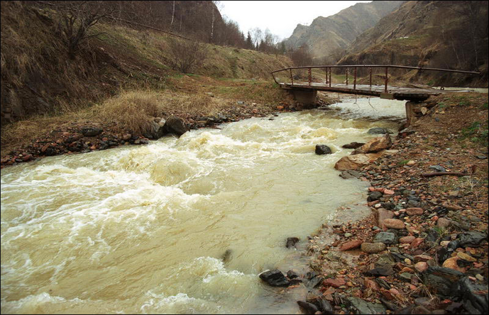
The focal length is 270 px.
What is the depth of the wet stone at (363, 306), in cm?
245.9
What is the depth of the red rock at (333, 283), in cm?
288.5
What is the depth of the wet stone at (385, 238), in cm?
351.8
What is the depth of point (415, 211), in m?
3.961
